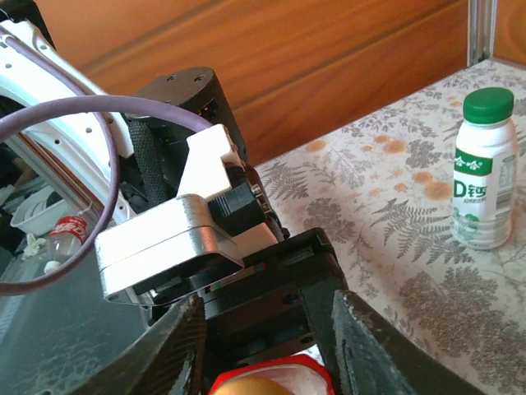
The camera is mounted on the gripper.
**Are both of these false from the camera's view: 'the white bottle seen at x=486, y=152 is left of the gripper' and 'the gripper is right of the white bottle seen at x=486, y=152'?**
yes

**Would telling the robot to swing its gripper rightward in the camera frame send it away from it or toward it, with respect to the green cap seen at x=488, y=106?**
toward it

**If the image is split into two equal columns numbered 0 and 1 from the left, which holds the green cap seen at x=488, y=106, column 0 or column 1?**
column 1

